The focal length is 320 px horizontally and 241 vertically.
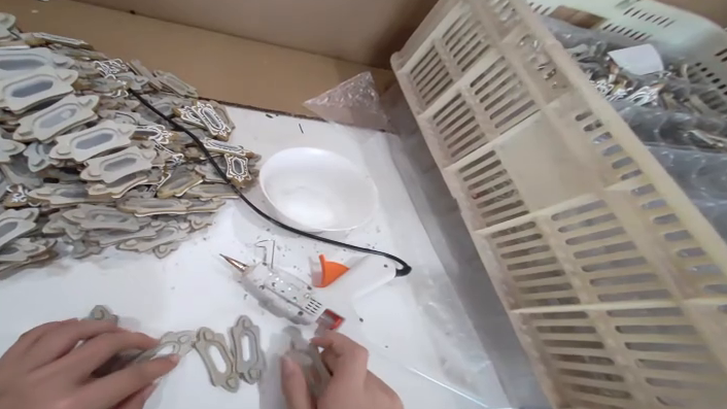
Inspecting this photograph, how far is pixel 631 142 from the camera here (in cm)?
26.2

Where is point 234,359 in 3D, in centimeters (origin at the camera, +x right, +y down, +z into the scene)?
(-9.1, 15.3, 21.1)

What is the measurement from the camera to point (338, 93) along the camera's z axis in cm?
43.8

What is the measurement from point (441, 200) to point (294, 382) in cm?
32.2

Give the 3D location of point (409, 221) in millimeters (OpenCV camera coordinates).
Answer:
(48, 27, 399)

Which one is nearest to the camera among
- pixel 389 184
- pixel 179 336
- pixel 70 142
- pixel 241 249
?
pixel 70 142

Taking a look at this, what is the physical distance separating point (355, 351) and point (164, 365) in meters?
0.123

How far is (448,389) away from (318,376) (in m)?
0.141

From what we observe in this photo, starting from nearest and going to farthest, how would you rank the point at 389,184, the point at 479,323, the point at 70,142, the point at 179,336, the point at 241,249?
the point at 70,142 → the point at 179,336 → the point at 241,249 → the point at 479,323 → the point at 389,184

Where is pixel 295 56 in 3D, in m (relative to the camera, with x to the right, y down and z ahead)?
(-0.098, -0.274, 0.480)

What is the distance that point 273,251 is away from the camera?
0.284 meters

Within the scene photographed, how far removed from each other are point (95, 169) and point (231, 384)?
8.59 inches

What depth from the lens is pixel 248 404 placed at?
0.650 ft

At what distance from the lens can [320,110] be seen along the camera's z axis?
422 millimetres

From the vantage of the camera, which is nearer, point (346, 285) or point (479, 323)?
point (346, 285)

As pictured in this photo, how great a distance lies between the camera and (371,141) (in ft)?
1.477

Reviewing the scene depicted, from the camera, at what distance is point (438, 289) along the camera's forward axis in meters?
0.354

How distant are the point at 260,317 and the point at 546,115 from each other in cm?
30.0

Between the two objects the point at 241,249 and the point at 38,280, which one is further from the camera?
the point at 241,249

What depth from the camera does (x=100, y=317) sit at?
175mm

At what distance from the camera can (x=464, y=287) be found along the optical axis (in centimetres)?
37.9

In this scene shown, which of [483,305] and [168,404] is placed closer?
[168,404]

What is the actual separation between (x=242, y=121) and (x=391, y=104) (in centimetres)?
21.2
